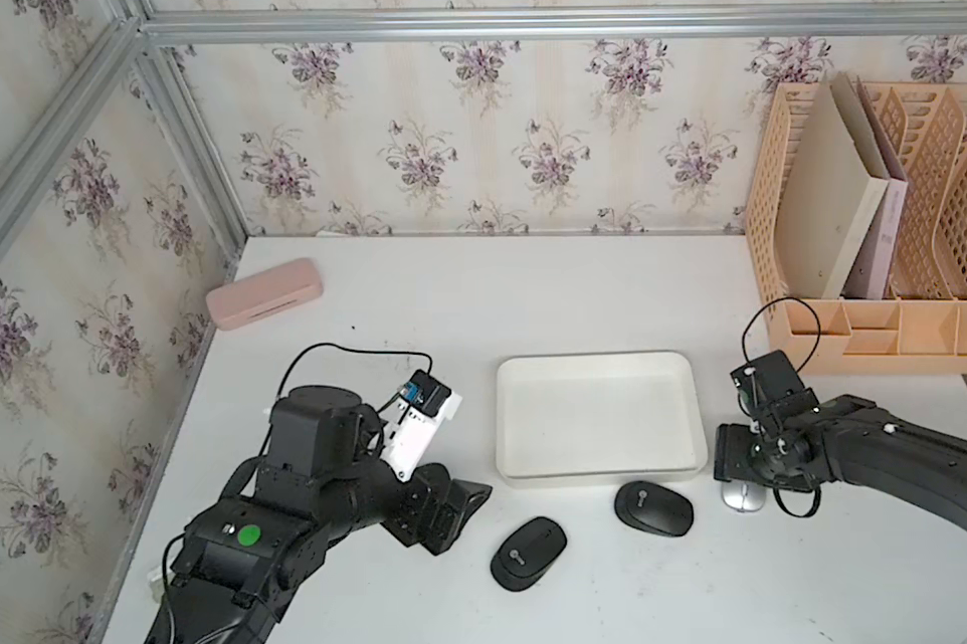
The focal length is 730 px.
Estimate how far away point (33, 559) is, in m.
0.79
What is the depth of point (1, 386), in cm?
75.6
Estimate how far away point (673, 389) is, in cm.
103.6
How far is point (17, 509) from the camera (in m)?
0.77
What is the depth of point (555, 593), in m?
0.86
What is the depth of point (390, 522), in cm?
66.2
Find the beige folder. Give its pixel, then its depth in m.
(832, 177), 1.003 m
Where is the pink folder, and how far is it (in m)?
(872, 277), 1.002 m
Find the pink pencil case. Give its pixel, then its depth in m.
(248, 297), 1.115 m
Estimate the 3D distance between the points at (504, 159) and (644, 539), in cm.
61.7
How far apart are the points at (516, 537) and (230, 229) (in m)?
0.72
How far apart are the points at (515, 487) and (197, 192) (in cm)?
68.2
